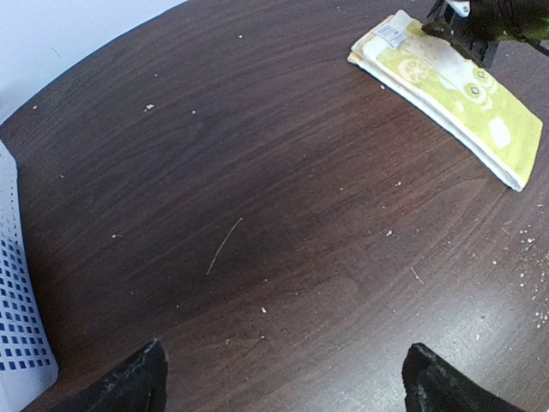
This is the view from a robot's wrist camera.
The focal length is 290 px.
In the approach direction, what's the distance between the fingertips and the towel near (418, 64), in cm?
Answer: Roughly 25.4 centimetres.
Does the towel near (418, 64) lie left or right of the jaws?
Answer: Right, I think.
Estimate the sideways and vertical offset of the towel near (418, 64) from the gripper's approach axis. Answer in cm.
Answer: Move the gripper 14.9 centimetres to the right and 12.9 centimetres up.
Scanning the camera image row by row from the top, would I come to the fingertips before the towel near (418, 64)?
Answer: No.
